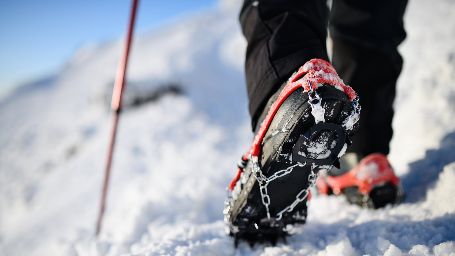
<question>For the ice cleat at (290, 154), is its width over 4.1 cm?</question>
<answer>yes</answer>
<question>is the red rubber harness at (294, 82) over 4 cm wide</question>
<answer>yes</answer>
